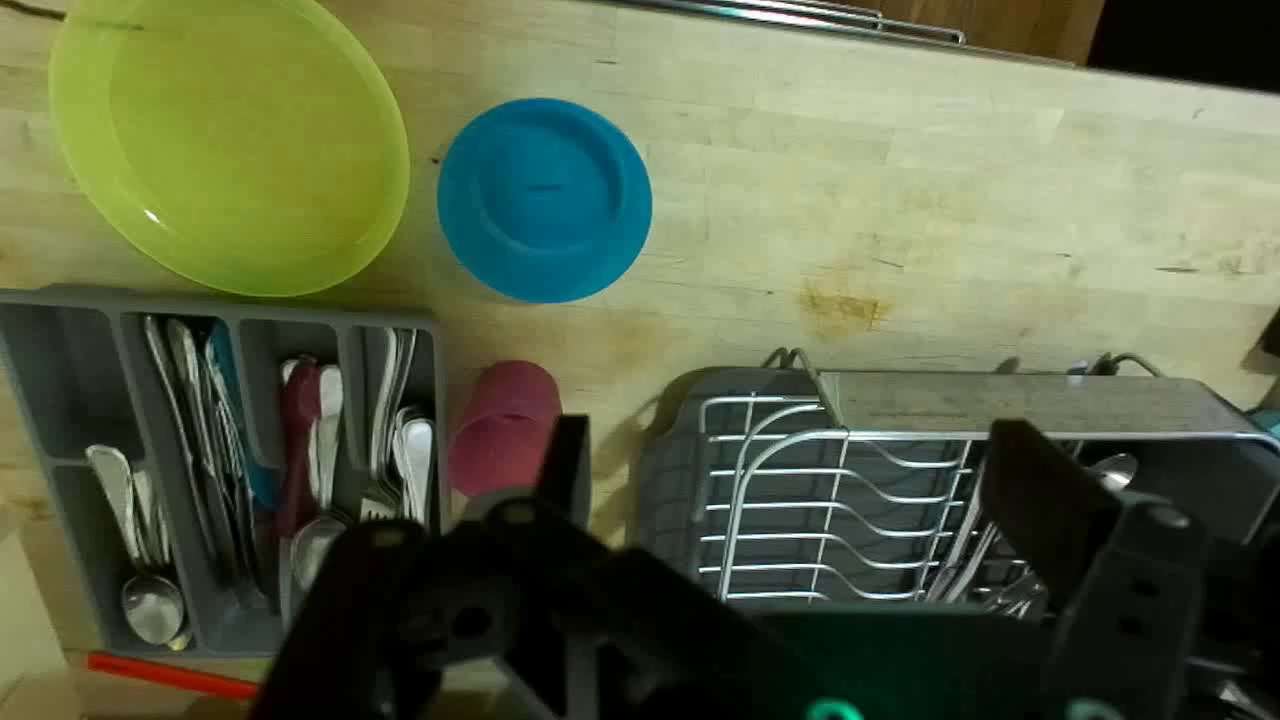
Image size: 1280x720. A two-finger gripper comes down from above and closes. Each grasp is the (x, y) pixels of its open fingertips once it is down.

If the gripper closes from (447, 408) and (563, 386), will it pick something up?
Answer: Yes

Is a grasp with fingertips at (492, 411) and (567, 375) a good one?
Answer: No

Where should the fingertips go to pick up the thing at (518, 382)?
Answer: [[455, 382], [567, 405]]

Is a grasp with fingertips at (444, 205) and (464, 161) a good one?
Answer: No

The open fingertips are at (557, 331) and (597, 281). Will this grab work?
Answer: No

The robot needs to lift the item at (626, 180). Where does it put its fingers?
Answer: [[424, 174], [484, 184]]

